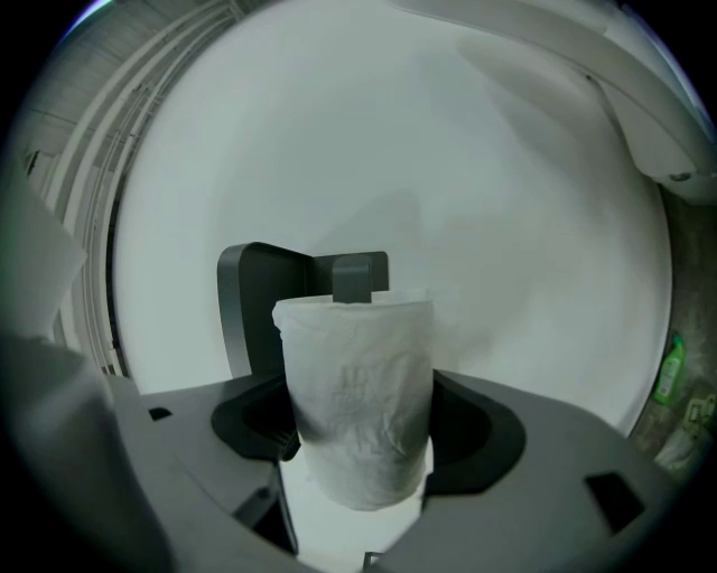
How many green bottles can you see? There is one green bottle, off to the right.
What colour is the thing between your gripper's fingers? White.
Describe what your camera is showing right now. My gripper is around a white, papery roll beside a dark grey bracket, with a large pale surface behind it and a green bottle off to the right.
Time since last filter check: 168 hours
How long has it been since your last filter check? 168 hours.
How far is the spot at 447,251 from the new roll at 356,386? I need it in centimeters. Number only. 15
